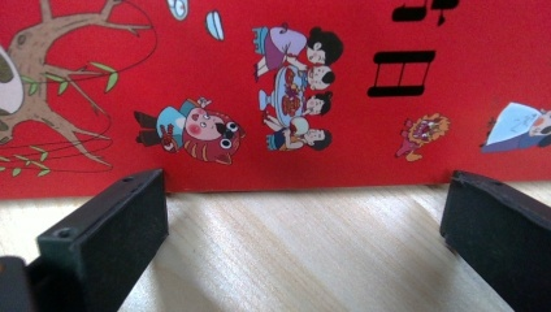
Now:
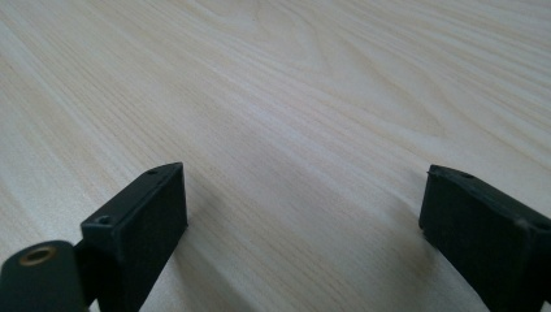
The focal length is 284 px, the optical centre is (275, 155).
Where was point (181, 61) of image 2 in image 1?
hidden
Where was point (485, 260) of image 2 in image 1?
on the gripper
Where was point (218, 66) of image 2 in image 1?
hidden
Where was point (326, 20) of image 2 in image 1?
out of view
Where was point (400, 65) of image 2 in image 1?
out of view
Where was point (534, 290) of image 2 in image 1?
on the gripper
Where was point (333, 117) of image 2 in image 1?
out of view
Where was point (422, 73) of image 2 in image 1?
out of view
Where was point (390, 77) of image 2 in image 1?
out of view
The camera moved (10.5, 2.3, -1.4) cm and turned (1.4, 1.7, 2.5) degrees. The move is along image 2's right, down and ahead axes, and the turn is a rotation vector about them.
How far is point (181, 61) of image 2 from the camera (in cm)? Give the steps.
Match in image 1: hidden, so can't triangulate
Estimated depth ≈ 13.8 cm
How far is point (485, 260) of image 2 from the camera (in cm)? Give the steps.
Match in image 1: it moves with the camera, so can't triangulate
Estimated depth ≈ 6.4 cm
